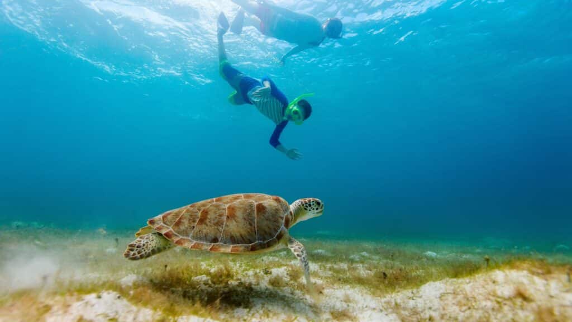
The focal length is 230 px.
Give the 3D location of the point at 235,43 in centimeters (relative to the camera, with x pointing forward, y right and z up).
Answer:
(1822, -393, 915)

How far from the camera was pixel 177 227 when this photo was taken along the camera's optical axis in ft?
11.1

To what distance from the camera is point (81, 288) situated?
2.56 metres

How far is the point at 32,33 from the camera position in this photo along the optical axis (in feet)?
65.3

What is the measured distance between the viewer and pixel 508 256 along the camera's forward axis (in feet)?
14.1

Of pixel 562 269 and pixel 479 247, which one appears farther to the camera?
pixel 479 247

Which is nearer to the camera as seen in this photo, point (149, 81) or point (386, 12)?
point (386, 12)

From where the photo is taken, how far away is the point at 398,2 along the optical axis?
14.4 meters

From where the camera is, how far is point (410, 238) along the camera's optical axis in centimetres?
1995

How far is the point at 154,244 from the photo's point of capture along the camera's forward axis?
11.0 feet

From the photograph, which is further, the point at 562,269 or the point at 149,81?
the point at 149,81

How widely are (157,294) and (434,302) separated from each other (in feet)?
10.6

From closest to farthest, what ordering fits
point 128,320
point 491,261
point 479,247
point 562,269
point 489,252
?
point 128,320, point 562,269, point 491,261, point 489,252, point 479,247

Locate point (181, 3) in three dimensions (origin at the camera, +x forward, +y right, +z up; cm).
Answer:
(1563, -699, 1050)

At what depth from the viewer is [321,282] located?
377 cm

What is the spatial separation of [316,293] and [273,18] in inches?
543

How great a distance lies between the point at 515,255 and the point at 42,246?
1125 centimetres

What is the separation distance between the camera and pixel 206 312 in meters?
2.44

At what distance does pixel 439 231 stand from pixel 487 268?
36.7 meters

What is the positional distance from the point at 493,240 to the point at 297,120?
22.6 metres

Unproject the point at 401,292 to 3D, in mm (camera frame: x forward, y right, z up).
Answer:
(3211, 1582, -1796)

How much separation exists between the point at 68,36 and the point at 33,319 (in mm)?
26829

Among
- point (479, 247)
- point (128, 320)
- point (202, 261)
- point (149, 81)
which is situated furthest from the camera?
point (149, 81)
